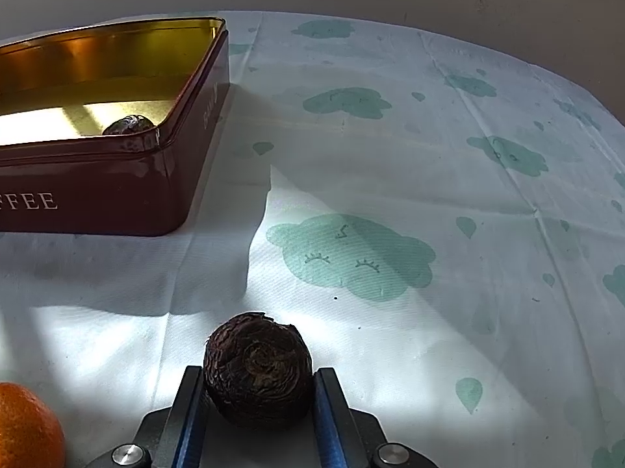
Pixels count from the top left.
Question: How much is the width of the dark wrinkled round fruit? Reply in plain English.
Answer: Maybe 3.1 centimetres.

Question: Give the depth of the dark wrinkled round fruit relative to the camera. Reply in plain English.
Answer: Depth: 11.1 centimetres.

